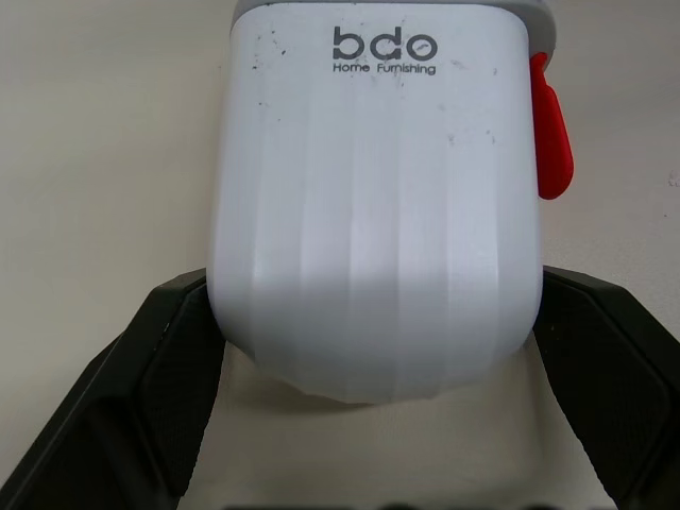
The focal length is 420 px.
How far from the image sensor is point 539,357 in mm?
92

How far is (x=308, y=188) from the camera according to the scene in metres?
0.07

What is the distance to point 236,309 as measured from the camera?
0.220 feet

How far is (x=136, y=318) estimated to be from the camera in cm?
7.0

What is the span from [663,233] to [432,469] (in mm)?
79

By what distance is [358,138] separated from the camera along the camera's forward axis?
7.0 cm

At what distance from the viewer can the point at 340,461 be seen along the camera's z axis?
0.09 metres

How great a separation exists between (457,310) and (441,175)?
22 mm

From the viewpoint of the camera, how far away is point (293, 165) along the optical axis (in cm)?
6.9

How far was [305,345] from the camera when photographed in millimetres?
66

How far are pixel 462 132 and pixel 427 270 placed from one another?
0.081 ft

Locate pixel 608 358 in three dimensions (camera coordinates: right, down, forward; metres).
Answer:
(0.043, 0.017, 0.067)

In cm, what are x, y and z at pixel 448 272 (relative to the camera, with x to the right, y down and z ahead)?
(1.6, 0.3, 6.4)

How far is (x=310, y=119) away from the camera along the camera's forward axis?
7.2 cm

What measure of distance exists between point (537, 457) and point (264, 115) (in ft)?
0.28

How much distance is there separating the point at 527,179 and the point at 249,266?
0.05 metres

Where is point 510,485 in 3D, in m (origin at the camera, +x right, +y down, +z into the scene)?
(0.034, 0.047, 0.084)

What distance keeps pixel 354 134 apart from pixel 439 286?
0.096 feet
